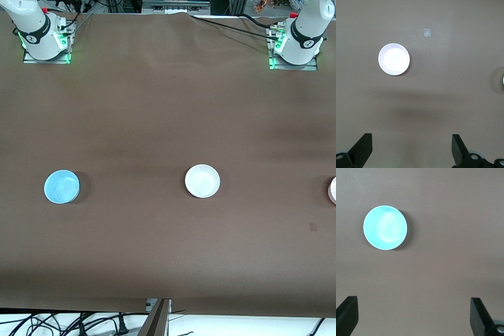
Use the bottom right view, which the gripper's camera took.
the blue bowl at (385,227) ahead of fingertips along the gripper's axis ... 398 millimeters
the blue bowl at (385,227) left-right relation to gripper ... left
